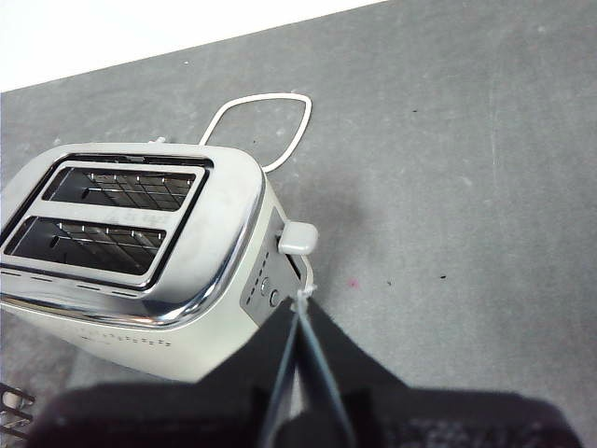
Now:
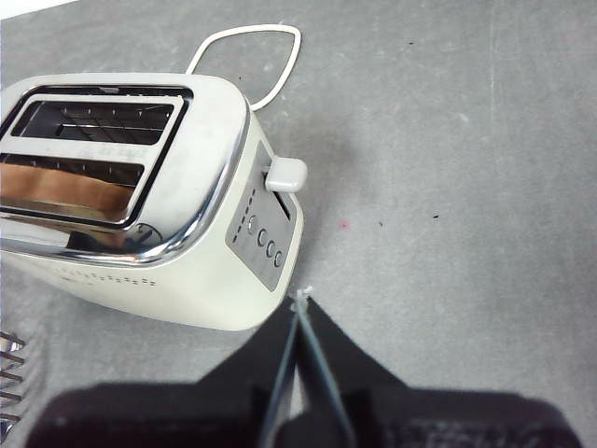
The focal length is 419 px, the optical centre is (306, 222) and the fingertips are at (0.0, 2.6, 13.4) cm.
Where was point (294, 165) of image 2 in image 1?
[306, 229]
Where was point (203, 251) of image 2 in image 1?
[219, 313]
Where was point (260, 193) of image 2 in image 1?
[273, 256]
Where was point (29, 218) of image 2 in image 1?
[52, 279]
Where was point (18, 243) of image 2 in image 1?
[40, 302]
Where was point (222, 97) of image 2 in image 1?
[240, 167]
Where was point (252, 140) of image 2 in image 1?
[267, 207]
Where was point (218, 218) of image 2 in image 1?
[234, 281]
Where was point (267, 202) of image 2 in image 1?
[279, 263]
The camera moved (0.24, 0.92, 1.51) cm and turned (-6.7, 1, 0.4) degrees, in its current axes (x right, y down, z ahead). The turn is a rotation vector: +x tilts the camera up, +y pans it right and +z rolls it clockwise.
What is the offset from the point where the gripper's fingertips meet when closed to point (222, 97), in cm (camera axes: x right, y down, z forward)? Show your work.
Match in image 1: (240, 167)
Lens distortion: small
Without the rotation = (240, 167) rotated by (6.7, -1, -0.4) degrees = (230, 116)
Shift in y = 116 - 97 = 19 px
Pixels from centre = 116 - 222 = -106 px
Depth = (focal length · move down - pixels from centre · move ahead) / shift = (419 · 0.92 - (-106) · 1.51) / 19 = (385.48 - (-160.06)) / 19 = 545.54 / 19 = 28.7 cm
Right of the camera = (x - centre x) · depth / focal length = (222 - 306) · 28.7 / 419 = -5.8 cm
Down from the camera = (y - centre y) · depth / focal length = (97 - 222) · 28.7 / 419 = -8.6 cm
Offset = (right, down, depth) - fingertips = (-5.8, -8.6, 28.7) - (0.0, 2.6, 13.4) = (-5.8, -11.2, 15.3) cm
Would closing now pinch that exact spot? no
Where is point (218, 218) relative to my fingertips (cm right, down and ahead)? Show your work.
Match in image 1: (234, 281)
Lens distortion: small
Without the rotation = (234, 281) rotated by (6.7, -1, -0.4) degrees = (227, 232)
Shift in y = 232 - 218 = 14 px
Pixels from centre = 232 - 222 = 10 px
Depth = (focal length · move down - pixels from centre · move ahead) / shift = (419 · 0.92 - 10 · 1.51) / 14 = (385.48 - 15.1) / 14 = 370.38 / 14 = 26.5 cm
Right of the camera = (x - centre x) · depth / focal length = (218 - 306) · 26.5 / 419 = -5.6 cm
Down from the camera = (y - centre y) · depth / focal length = (218 - 222) · 26.5 / 419 = -0.3 cm
Offset = (right, down, depth) - fingertips = (-5.6, -0.3, 26.5) - (0.0, 2.6, 13.4) = (-5.6, -2.9, 13.1) cm
Would closing now pinch that exact spot? no
